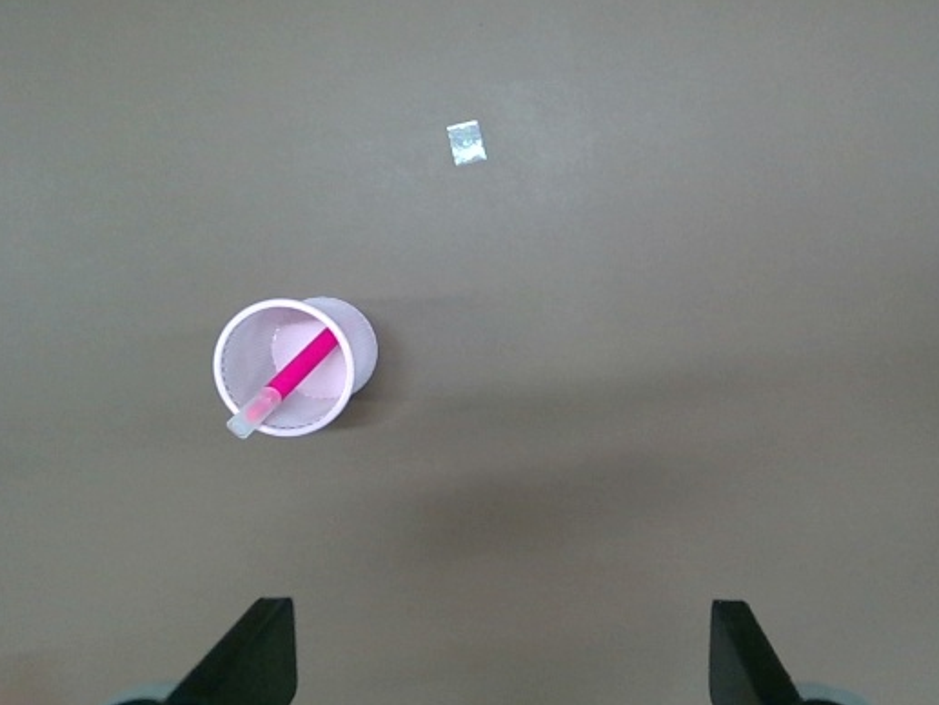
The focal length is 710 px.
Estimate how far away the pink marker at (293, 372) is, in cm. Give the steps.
Physical span: about 9.6 cm
Edges: (234, 432), (333, 333)
Apparent span = sqrt((333 - 234)^2 + (432 - 333)^2) = 140 px
Distance from the camera = focal length * physical span / apparent span = 710 * 9.6 / 140 = 48.7 cm
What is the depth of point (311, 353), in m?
0.49
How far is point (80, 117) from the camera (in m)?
0.51
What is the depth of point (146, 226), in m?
0.53
